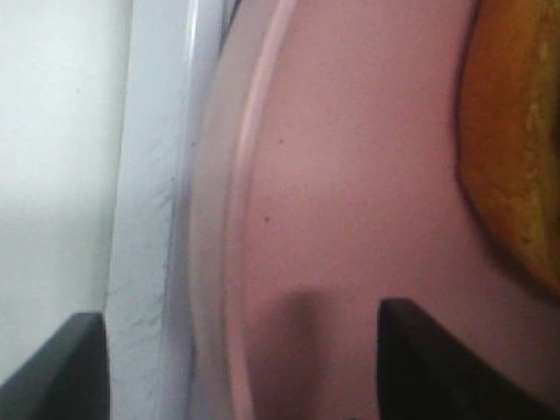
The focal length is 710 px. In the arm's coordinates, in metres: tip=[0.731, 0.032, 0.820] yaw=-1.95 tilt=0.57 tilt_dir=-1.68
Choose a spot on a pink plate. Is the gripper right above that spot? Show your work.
Pink plate: pixel (330, 209)
Going straight down, the gripper lands at: (160, 300)
Gap right in the image ≈ 0.041 m
Gap up in the image ≈ 0.014 m
Image right, in the arm's axes = (cos(yaw), sin(yaw)) = (cos(-1.95), sin(-1.95)) = (-0.370, -0.929)
Image up, in the arm's axes = (-sin(yaw), cos(yaw)) = (0.929, -0.370)
Move = gap right · image right + gap up · image up = 0.041 · (-0.370, -0.929) + 0.014 · (0.929, -0.370) = (-0.002, -0.043) m
New position = tip + move = (0.731, 0.032) + (-0.002, -0.043) = (0.729, -0.011) m
Length of the move = √((-0.002)² + (-0.043)²) = 0.043 m
Lined up (within 0.02 m)? 0.043 ≥ 0.02, so no
